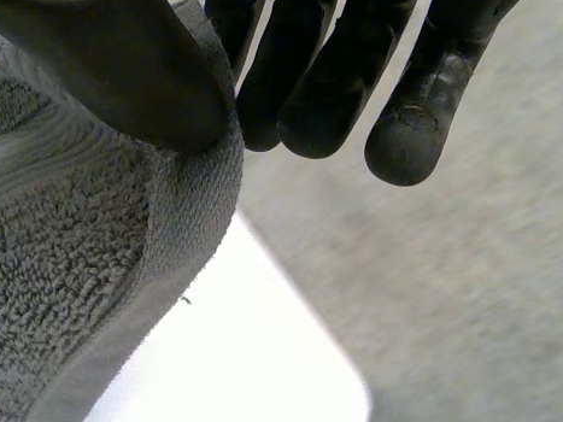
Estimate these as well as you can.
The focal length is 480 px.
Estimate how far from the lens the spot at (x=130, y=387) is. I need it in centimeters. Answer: 44.6 centimeters.
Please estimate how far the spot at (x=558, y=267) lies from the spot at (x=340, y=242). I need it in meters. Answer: 0.304 meters.
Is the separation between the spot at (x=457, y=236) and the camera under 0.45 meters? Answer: No.
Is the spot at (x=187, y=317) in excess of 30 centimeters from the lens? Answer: Yes.
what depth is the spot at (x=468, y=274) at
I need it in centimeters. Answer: 72.3 centimeters.
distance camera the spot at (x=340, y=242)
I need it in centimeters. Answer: 77.6 centimeters.
